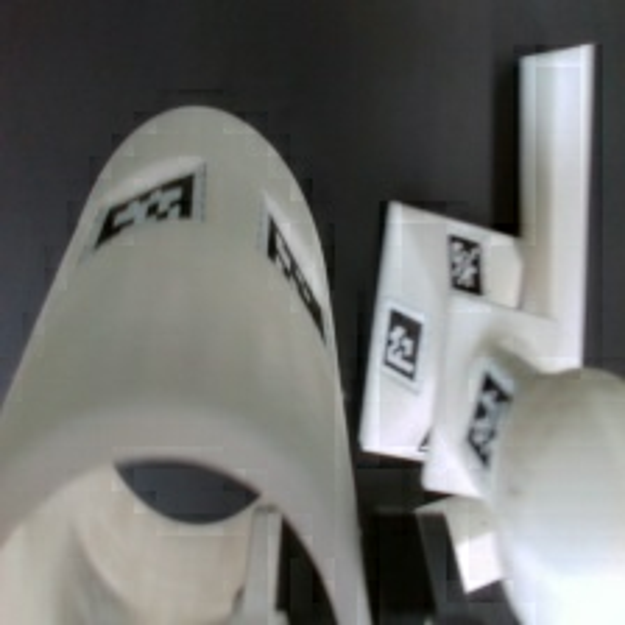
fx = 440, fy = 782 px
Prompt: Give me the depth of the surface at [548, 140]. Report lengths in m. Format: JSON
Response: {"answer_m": 0.243}

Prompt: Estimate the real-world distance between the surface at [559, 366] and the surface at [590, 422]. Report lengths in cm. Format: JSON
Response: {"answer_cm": 11.7}

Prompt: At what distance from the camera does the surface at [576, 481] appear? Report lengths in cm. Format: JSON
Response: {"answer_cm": 15.0}

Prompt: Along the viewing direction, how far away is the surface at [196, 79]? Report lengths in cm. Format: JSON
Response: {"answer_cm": 23.2}

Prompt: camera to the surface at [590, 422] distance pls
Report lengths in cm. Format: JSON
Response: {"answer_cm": 14.9}

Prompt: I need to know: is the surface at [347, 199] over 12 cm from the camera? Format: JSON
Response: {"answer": true}

